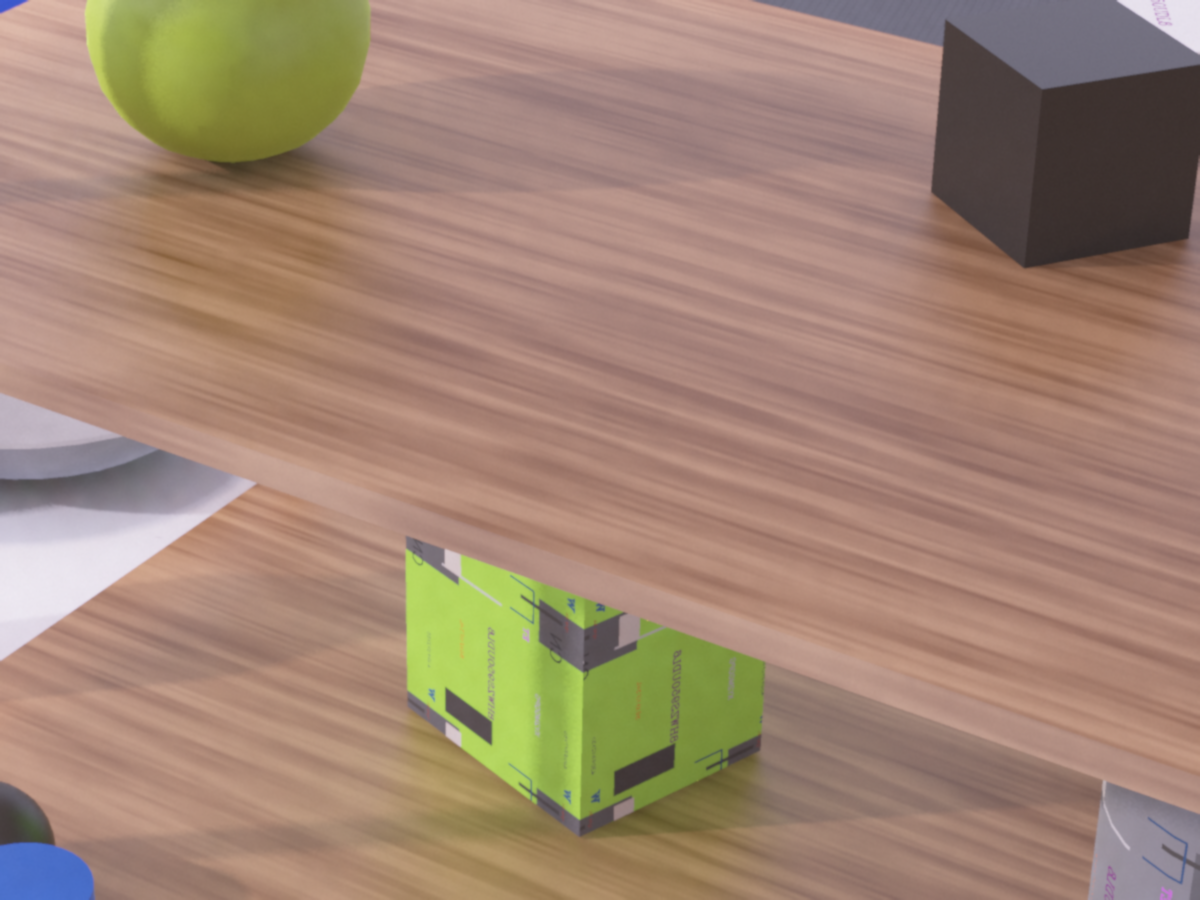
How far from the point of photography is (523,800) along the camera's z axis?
0.82 metres

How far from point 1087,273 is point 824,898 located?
196 mm

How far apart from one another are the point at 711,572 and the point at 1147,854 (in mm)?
144

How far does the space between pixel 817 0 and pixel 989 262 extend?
94.60 inches

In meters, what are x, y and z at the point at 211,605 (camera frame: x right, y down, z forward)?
(-0.115, 0.046, 0.898)

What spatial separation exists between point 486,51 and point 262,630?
20.2cm

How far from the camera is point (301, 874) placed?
787mm

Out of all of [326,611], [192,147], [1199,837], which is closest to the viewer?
[1199,837]

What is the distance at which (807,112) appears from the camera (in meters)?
0.75

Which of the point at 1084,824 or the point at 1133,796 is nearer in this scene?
the point at 1133,796

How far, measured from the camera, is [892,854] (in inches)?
31.50

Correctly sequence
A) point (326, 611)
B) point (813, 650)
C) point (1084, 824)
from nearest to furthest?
point (813, 650) < point (1084, 824) < point (326, 611)

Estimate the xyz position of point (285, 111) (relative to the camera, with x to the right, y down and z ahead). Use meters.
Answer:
(-0.071, -0.077, 0.689)

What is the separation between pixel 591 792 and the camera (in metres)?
0.80

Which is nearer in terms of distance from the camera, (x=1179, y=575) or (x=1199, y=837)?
(x=1179, y=575)

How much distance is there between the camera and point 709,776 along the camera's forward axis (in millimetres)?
829

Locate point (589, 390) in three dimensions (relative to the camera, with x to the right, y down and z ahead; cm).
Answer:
(-0.2, -1.2, 62.1)

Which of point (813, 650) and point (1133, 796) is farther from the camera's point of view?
point (1133, 796)

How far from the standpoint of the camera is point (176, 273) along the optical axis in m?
0.66

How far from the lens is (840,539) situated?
57.3 cm

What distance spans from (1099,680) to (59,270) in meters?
0.26

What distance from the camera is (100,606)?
896mm

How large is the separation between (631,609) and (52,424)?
0.47 meters
